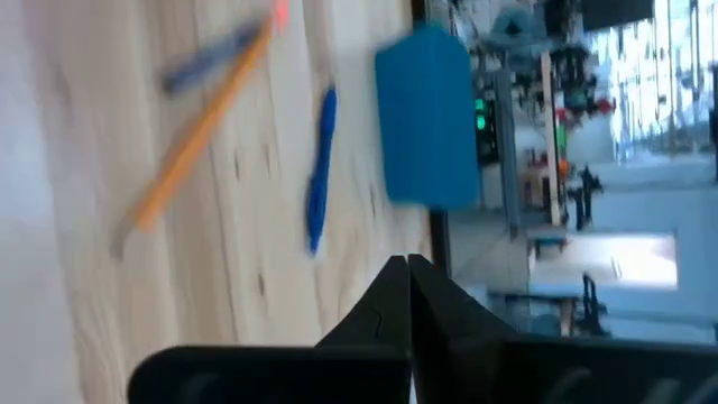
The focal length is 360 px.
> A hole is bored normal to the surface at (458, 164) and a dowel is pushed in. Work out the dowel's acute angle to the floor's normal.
66°
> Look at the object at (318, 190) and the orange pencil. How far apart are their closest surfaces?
6.4 centimeters
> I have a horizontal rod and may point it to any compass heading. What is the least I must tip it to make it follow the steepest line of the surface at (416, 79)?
85°
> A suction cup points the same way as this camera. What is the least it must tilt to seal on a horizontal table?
58°
